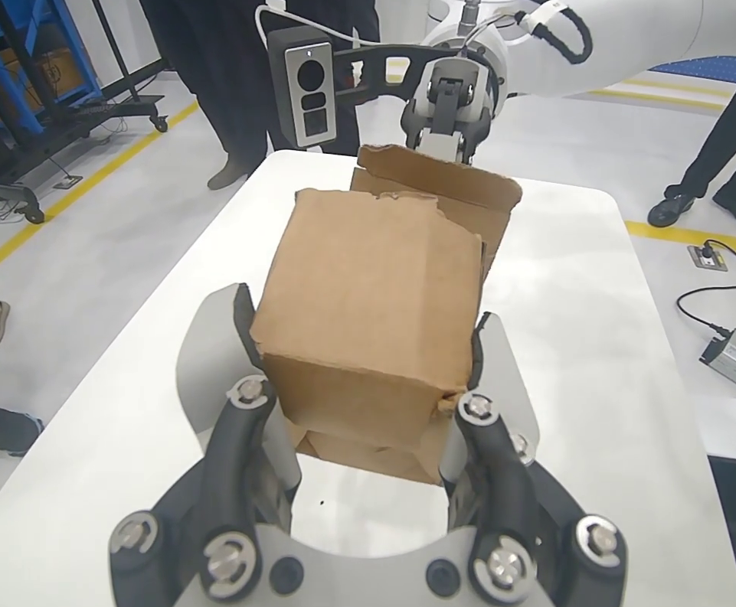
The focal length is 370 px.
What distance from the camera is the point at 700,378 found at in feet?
3.331

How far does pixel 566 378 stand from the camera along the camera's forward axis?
36.4 centimetres

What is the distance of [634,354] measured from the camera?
384 millimetres

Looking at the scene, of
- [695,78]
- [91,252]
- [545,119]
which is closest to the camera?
[91,252]

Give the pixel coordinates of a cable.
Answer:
(716,324)

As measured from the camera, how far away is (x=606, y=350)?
1.272 feet

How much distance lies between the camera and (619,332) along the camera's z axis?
1.328 ft

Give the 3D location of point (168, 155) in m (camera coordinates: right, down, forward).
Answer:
(-1.114, -0.832, 2.043)

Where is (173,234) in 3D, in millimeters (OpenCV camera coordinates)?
(-815, -289, 1530)

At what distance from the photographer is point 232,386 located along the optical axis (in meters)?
0.089

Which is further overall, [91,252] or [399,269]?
[91,252]

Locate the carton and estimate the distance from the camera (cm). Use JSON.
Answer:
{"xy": [373, 321], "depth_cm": 10.4}

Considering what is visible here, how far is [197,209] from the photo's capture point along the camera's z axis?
5.408 feet

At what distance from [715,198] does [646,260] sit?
632 mm

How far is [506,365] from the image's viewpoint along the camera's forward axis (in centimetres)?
10.2

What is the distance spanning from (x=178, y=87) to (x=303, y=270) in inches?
139.37

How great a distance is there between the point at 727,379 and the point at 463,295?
1375 millimetres

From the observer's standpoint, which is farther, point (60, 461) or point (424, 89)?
point (60, 461)

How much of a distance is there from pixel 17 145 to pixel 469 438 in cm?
268.9
